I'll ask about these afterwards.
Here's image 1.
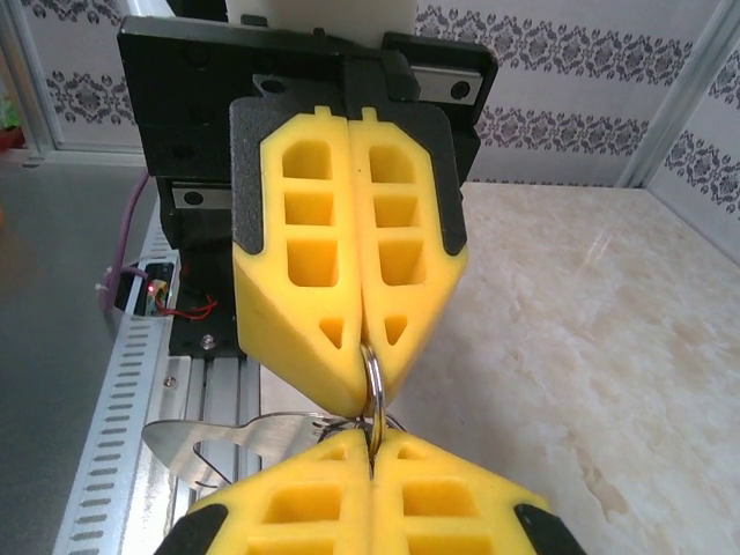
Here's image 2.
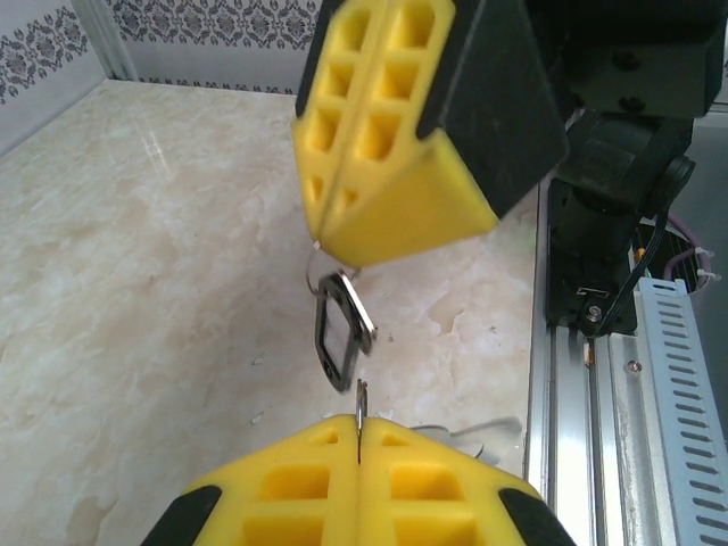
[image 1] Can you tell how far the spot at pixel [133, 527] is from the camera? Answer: around 12.0 inches
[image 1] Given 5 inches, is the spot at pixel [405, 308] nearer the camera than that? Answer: yes
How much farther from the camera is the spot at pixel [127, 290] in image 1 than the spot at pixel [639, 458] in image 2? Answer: 6.5 inches
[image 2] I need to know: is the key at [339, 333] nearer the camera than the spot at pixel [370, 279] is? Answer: yes
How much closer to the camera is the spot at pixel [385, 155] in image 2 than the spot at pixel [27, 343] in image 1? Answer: 11.7 inches
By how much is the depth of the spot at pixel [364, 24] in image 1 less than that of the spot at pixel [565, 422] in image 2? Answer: 7.5 inches
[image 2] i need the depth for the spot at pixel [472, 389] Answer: around 13.5 inches
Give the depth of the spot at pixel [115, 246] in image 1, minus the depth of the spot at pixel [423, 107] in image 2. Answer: 16.7 inches
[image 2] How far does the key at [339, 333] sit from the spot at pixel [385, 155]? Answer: around 1.8 inches
